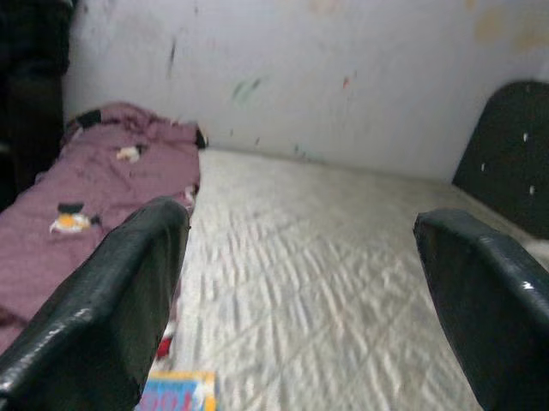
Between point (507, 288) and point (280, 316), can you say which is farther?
point (280, 316)

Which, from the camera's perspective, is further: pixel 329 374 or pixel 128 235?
pixel 329 374

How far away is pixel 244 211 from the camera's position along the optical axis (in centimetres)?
103.1

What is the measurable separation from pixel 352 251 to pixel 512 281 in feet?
2.985

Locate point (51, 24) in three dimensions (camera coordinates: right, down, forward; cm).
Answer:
(-61.4, -48.9, 96.5)

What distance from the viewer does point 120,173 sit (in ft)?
3.340

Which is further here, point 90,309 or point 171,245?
point 171,245

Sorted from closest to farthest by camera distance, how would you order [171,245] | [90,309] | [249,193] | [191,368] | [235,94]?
1. [90,309]
2. [171,245]
3. [191,368]
4. [249,193]
5. [235,94]

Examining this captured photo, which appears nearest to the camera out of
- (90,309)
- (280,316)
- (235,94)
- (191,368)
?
(90,309)

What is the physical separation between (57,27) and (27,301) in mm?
830

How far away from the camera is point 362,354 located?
0.628 metres

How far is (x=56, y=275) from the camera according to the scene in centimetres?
63.3

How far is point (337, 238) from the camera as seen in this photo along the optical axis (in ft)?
3.278

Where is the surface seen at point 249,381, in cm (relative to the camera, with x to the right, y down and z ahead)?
(-3.8, 27.6, 53.6)

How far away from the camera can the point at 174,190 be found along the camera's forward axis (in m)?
0.997

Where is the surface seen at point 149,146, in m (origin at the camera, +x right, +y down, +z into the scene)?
(-0.437, -0.194, 1.227)

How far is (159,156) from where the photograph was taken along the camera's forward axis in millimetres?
1186

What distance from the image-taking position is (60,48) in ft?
3.417

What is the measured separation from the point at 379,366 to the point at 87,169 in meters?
0.894

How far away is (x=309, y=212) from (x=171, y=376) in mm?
700

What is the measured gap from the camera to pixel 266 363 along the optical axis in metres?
0.573

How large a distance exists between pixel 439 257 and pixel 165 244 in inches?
2.68

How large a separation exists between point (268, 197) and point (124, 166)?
453 millimetres
